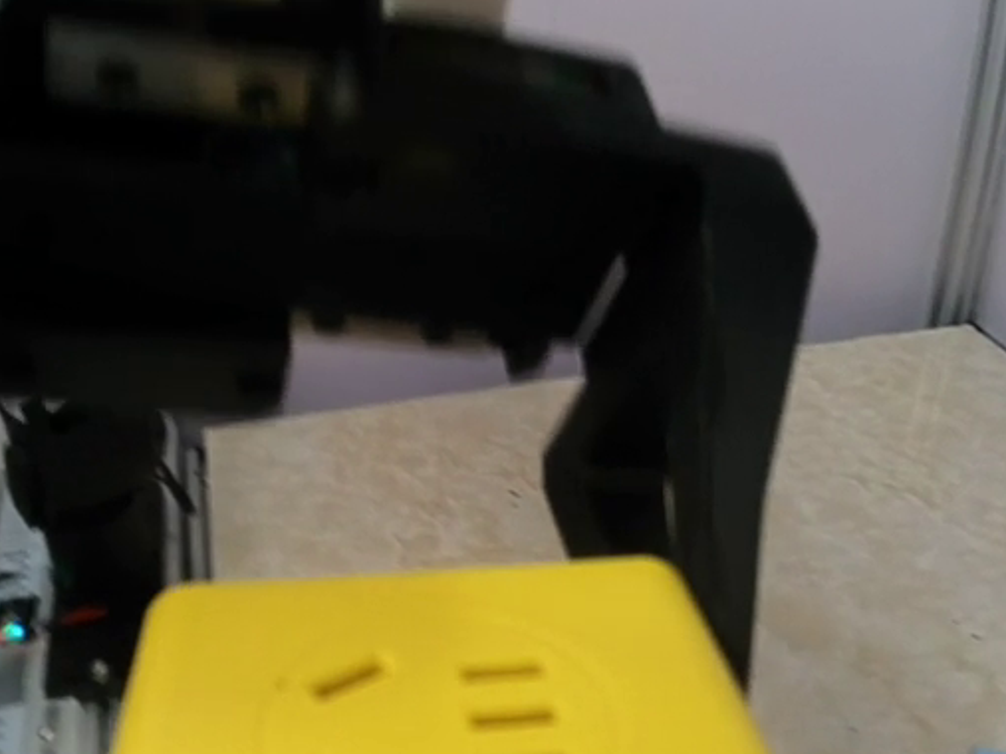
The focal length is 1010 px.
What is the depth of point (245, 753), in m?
0.076
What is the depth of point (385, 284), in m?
0.162
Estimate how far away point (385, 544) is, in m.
0.650
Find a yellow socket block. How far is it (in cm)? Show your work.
Pixel: (522, 737)
Opposite edges: (120, 735), (758, 735)
Size in pixels = 758 - 120 = 638 px
Physical size ≈ 5.2 cm
Depth = focal length · physical size / size in pixels = 1010 · 5.2 / 638 = 8.2 cm
